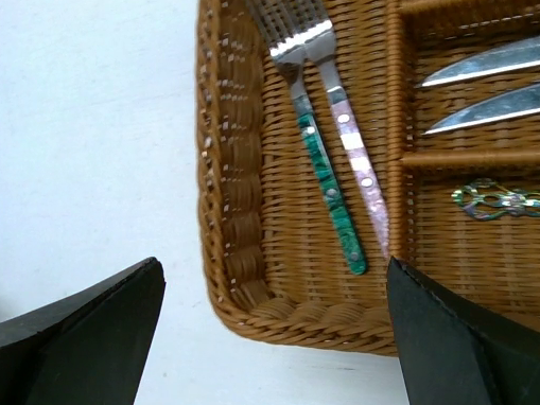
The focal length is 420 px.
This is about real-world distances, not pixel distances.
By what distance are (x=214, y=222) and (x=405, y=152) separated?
128 mm

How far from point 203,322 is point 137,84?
0.223 metres

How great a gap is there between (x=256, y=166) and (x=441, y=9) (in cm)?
15.6

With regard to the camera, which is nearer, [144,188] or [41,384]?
[41,384]

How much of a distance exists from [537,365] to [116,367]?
9.8cm

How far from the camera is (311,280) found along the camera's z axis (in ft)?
0.979

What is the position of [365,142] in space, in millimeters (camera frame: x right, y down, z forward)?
(66, -41, 284)

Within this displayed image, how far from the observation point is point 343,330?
0.232m

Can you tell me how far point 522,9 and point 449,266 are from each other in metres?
0.151

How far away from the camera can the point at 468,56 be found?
25.6 cm

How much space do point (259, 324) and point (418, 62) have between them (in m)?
0.196

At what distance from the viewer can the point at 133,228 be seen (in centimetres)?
38.8

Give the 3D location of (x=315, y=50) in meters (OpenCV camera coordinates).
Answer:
(0.032, -0.107, 0.296)

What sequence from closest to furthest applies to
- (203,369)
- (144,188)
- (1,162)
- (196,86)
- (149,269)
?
(149,269) → (196,86) → (203,369) → (144,188) → (1,162)

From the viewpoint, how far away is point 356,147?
27.7 centimetres

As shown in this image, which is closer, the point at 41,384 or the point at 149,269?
the point at 41,384

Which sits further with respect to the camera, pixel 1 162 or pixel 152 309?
pixel 1 162

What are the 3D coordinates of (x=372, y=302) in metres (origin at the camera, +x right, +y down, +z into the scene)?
(0.070, 0.068, 0.276)

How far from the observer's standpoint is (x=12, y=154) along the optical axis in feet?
1.556

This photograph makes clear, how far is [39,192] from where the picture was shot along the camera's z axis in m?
0.451

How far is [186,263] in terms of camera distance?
0.359 meters

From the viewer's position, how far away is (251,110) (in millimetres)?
308

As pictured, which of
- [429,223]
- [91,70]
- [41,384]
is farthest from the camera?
[91,70]
